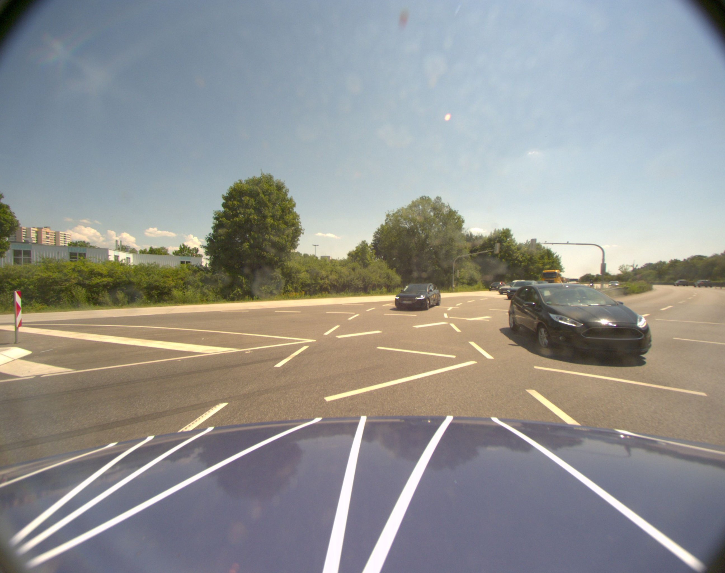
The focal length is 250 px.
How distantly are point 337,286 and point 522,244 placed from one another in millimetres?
41838

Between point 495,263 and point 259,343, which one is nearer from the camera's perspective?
point 259,343

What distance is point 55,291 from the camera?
1928 centimetres

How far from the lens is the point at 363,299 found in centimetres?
2344

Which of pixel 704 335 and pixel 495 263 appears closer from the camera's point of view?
pixel 704 335

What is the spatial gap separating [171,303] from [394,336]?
2168 centimetres

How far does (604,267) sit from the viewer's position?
25.9 meters

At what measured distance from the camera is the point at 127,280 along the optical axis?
66.4ft

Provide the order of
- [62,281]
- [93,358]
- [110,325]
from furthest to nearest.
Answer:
[62,281], [110,325], [93,358]

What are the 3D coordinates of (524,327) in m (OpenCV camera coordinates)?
(4.20, 0.99, 6.65)

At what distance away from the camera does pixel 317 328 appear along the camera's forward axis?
31.4 ft

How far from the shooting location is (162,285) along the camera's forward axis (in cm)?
2136

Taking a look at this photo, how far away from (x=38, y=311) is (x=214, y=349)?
65.4ft

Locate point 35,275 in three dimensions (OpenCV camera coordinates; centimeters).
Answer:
(-2409, -101, 1867)

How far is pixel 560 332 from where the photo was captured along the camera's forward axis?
18.5 feet

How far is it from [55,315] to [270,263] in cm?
1516

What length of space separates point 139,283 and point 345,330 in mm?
21234

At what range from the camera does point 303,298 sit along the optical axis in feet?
82.5

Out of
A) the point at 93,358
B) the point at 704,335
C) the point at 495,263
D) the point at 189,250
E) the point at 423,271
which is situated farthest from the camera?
the point at 189,250

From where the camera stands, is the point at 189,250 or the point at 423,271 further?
the point at 189,250

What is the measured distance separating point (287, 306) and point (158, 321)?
24.0 feet

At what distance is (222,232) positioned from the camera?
24368mm

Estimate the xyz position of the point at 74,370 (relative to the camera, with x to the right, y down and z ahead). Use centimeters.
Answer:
(-603, 168, 531)
